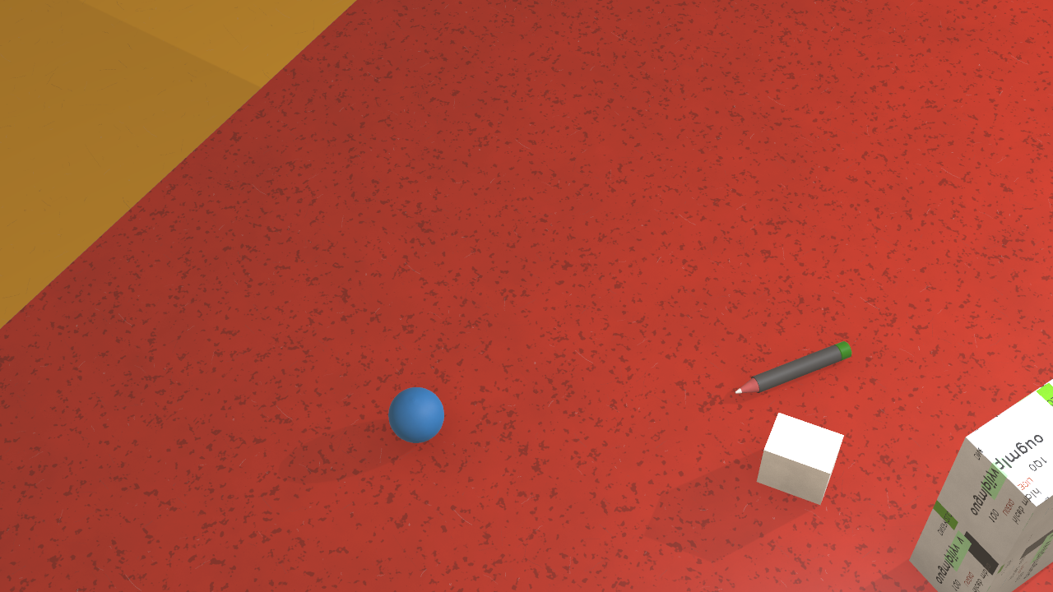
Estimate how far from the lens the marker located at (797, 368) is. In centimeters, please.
Approx. 104.4 cm.

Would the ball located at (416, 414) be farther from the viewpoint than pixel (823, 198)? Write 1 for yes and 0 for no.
0

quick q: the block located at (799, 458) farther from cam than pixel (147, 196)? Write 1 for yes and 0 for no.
0

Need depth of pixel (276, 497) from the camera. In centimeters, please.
Approx. 100.1 cm.

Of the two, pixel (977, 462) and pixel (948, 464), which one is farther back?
Pixel (948, 464).

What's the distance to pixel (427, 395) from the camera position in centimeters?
Approx. 100.6 cm.

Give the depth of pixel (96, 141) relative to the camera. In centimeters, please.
Approx. 218.6 cm.

